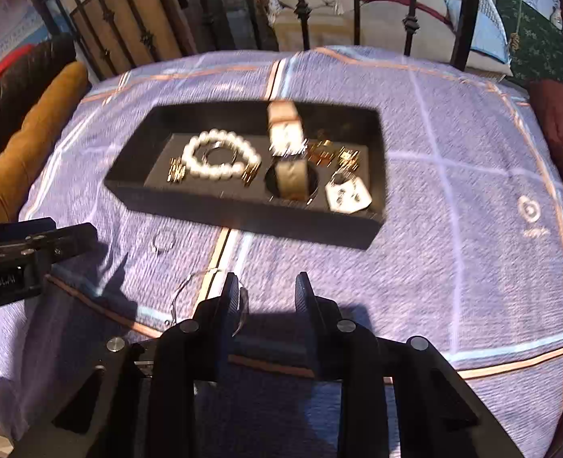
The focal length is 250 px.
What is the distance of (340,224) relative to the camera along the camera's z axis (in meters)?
0.132

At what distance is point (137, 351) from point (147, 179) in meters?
0.177

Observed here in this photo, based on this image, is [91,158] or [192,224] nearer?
[192,224]

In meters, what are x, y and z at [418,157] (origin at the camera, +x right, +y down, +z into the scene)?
(0.116, -0.058, 0.179)

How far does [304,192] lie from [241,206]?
0.130 feet

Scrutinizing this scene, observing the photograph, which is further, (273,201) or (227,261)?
(227,261)

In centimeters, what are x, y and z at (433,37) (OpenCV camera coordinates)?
(62.3, -73.2, 61.0)

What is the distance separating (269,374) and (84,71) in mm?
618

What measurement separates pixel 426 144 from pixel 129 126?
32.5cm

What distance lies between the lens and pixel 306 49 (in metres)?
0.449

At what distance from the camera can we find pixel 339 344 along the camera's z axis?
0.242 feet

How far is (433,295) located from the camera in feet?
0.427

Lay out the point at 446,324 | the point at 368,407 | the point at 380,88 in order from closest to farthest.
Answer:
the point at 368,407, the point at 446,324, the point at 380,88

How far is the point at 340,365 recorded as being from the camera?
6.9 cm

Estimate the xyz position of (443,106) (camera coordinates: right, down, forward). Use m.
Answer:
(0.178, -0.128, 0.200)

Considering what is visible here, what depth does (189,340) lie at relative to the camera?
7.1 centimetres

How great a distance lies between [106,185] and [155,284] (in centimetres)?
8.6

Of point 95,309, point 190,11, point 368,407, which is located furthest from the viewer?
point 190,11

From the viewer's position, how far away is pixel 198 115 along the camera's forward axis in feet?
0.645

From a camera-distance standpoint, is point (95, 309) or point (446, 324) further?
point (95, 309)

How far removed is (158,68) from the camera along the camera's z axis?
30.4 centimetres

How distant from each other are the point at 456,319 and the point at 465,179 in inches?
4.50

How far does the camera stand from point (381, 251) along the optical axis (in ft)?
0.494
